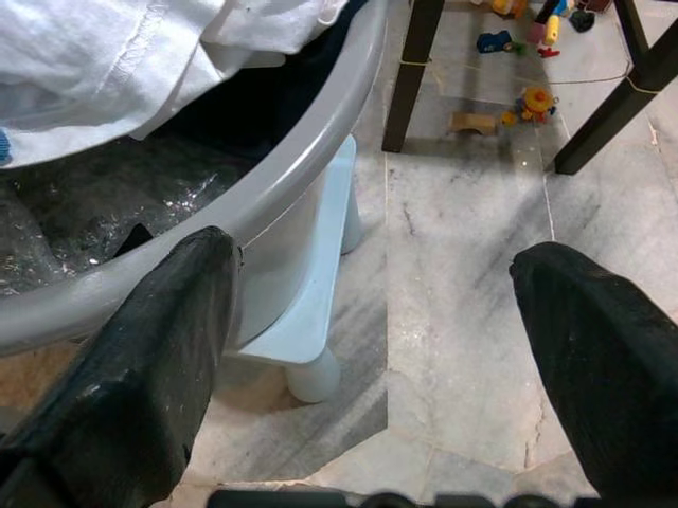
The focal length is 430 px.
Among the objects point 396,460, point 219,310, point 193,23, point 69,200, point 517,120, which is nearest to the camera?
point 219,310

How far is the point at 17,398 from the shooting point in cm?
62.5

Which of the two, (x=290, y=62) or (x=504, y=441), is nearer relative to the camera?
(x=290, y=62)

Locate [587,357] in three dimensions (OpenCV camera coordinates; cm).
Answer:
(4.2, 1.8, 7.2)

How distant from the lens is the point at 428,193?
73.5 centimetres

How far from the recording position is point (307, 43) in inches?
6.92

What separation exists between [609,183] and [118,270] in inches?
32.90

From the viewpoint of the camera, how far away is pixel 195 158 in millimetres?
210

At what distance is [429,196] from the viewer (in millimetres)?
733

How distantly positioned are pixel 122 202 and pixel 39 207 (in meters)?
0.031

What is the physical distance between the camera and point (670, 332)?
0.063 m

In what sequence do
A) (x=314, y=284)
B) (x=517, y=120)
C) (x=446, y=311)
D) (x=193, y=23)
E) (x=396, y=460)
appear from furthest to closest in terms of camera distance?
(x=517, y=120), (x=446, y=311), (x=396, y=460), (x=314, y=284), (x=193, y=23)

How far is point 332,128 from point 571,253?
0.096 m

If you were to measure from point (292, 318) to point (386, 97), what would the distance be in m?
0.549

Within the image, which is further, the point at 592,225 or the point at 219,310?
the point at 592,225

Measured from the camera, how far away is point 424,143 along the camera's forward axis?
30.34 inches

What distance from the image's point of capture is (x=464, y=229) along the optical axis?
713 millimetres

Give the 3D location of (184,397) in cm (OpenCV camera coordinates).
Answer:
(-2.6, 2.4, 6.9)

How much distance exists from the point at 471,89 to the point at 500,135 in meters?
0.114

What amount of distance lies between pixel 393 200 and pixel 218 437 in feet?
1.512

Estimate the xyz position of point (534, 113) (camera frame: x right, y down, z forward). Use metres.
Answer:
(0.356, -0.258, 0.783)

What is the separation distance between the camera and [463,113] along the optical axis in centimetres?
78.5

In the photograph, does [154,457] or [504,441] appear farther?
[504,441]
